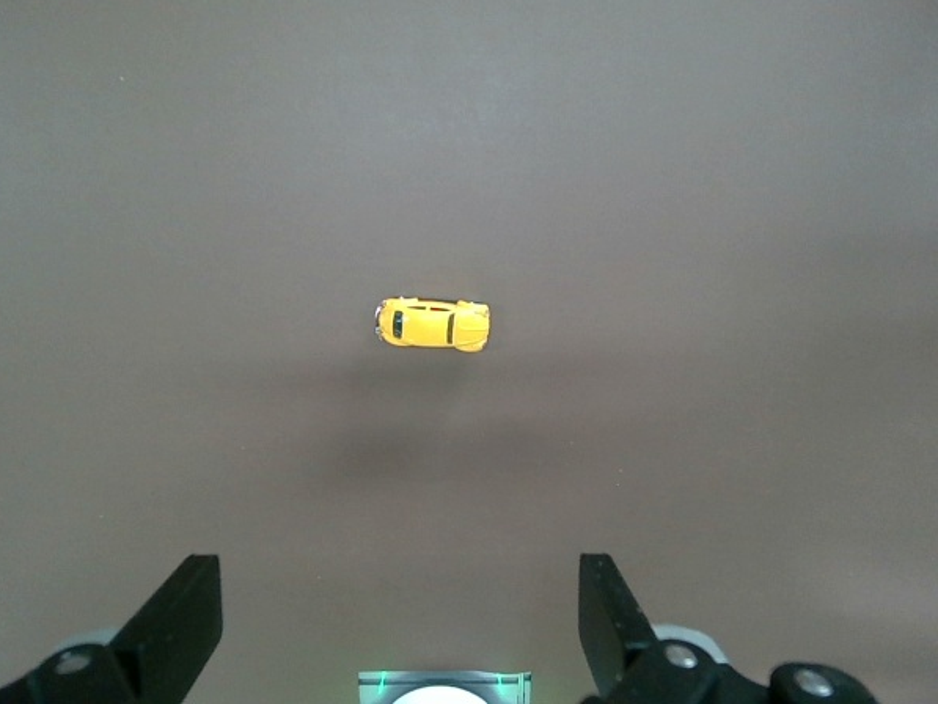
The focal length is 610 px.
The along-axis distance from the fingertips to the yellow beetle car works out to 41.0cm.
